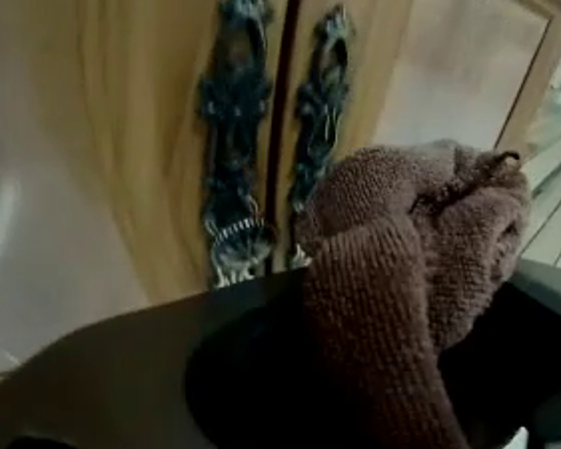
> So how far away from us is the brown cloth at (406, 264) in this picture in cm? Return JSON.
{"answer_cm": 7.4}
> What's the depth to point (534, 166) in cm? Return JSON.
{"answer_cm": 73.2}
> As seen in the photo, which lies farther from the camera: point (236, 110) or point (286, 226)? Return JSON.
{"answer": "point (286, 226)"}
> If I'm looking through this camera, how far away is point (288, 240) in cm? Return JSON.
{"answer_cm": 13.7}
